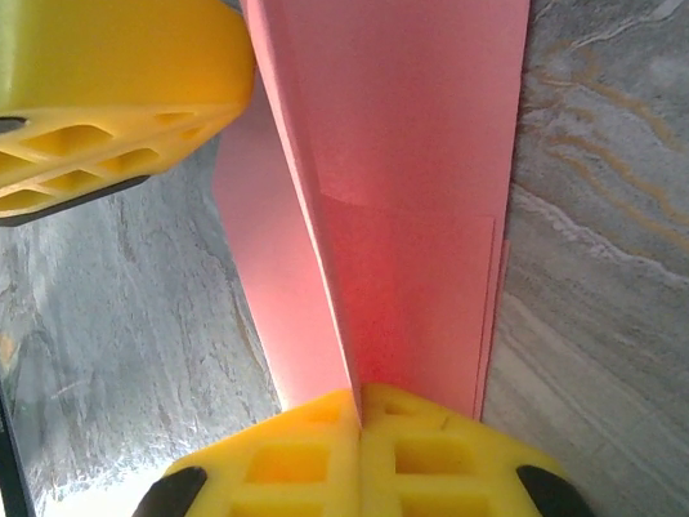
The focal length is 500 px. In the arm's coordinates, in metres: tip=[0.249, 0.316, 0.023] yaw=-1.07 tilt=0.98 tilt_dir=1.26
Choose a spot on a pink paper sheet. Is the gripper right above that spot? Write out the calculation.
Pink paper sheet: at (386, 17)
Where the gripper would land: (391, 406)
Gap right in the picture ≈ 0.010 m
Gap up in the picture ≈ 0.078 m
Picture right, in the arm's axes = (cos(yaw), sin(yaw)) = (cos(-1.07), sin(-1.07)) = (0.480, -0.877)
Picture up, in the arm's axes = (-sin(yaw), cos(yaw)) = (0.877, 0.480)
Move = gap right × picture right + gap up × picture up = 0.010 × (0.480, -0.877) + 0.078 × (0.877, 0.480) = (0.073, 0.029) m
Goal = tip + move = (0.249, 0.316) + (0.073, 0.029) = (0.322, 0.345) m
Distance to move = √(0.073² + 0.029²) = 0.079 m
Lined up (within 0.02 m)? 0.079 ≥ 0.02, so no
